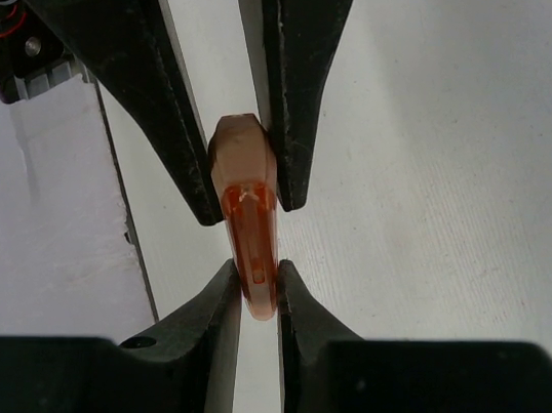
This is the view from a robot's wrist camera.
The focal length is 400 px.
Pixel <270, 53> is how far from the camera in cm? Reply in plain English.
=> Pixel <270, 53> has a depth from the camera of 6.9 centimeters.
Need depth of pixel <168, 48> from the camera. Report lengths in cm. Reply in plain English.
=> Pixel <168, 48> is at a depth of 6.4 centimeters.
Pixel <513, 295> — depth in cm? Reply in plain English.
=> Seen from the camera, pixel <513, 295> lies at a depth of 28.8 centimeters.
